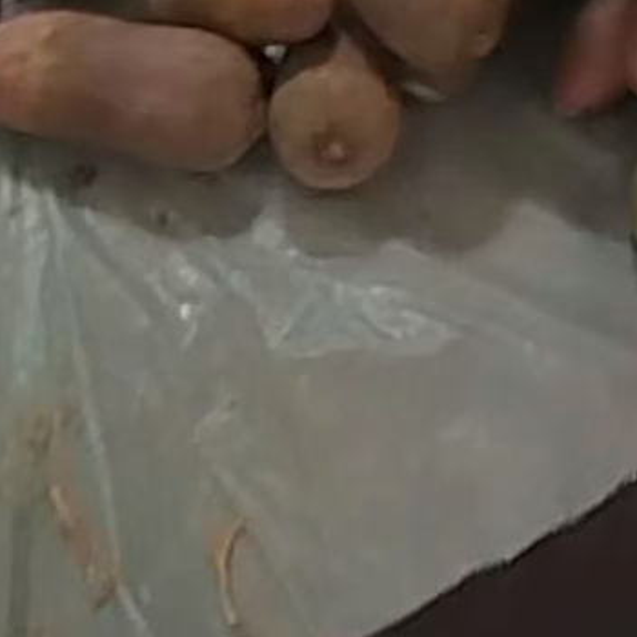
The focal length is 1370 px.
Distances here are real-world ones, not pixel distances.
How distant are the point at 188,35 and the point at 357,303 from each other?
0.535 feet

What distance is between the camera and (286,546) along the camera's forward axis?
2.115 ft

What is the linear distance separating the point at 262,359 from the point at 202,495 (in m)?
0.075

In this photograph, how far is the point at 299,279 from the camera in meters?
0.703

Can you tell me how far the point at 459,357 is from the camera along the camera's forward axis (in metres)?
0.687

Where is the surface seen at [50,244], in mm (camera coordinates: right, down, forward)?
(-140, -39, 717)

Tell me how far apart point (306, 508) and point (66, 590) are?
11.6cm

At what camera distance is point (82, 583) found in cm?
63.7

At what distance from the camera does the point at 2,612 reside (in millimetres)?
633

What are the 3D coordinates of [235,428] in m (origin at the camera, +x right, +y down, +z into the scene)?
(-0.040, 0.053, 0.669)

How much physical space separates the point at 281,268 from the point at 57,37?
0.166 metres

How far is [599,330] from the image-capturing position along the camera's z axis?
2.272ft

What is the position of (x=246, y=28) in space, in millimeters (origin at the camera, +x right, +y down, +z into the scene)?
(-37, -148, 690)

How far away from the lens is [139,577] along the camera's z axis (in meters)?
0.635

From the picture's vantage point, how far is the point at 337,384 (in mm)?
679

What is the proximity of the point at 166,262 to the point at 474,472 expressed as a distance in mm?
192

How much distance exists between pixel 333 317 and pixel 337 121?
99mm

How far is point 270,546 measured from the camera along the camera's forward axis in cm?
64.4
